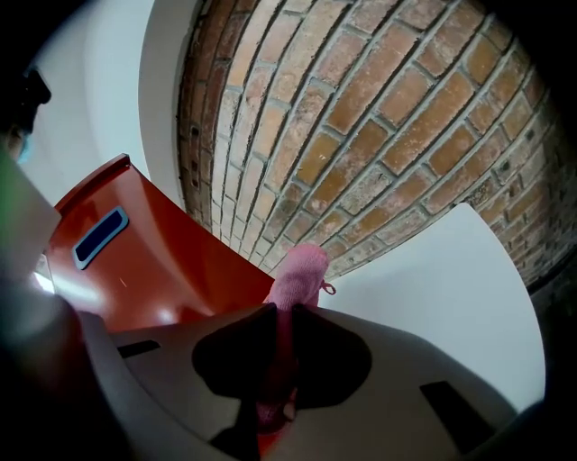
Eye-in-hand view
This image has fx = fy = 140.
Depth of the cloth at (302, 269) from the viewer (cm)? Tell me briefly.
I'd say 10.4 cm.
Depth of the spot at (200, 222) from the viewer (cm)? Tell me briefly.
I'd say 63.4 cm.
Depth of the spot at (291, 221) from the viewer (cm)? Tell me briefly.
I'd say 38.2 cm.
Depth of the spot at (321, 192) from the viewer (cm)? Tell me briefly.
I'd say 28.8 cm.
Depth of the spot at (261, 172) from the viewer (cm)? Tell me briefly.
I'd say 31.5 cm.
